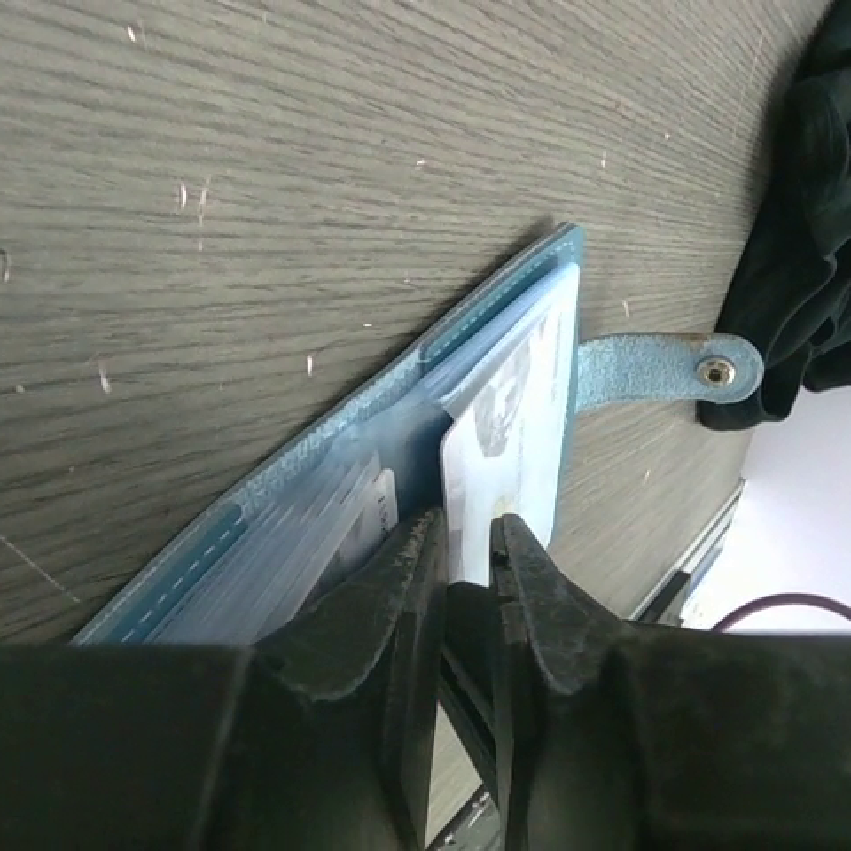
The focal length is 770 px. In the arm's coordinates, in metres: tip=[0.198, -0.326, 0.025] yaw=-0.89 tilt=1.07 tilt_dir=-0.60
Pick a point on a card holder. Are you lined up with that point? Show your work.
Card holder: pixel (637, 367)
Going straight down, the gripper lands at: (456, 520)
Offset right in the image ≈ 0.083 m
Offset up in the image ≈ -0.007 m (measured parallel to the ground, though from here the point appears above the landing spot)
Image right, in the arm's axes = (cos(yaw), sin(yaw)) = (cos(-0.89), sin(-0.89)) = (0.629, -0.777)
Image up, in the arm's axes = (-sin(yaw), cos(yaw)) = (0.777, 0.629)
Move = offset right * image right + offset up * image up = 0.083 * (0.629, -0.777) + (-0.007) * (0.777, 0.629) = (0.047, -0.069) m
Target = tip + move = (0.198, -0.326) + (0.047, -0.069) = (0.245, -0.395) m
Distance to move = sqrt(0.047^2 + (-0.069)^2) = 0.083 m
Lined up (within 0.02 m)? 0.083 >= 0.02, so no
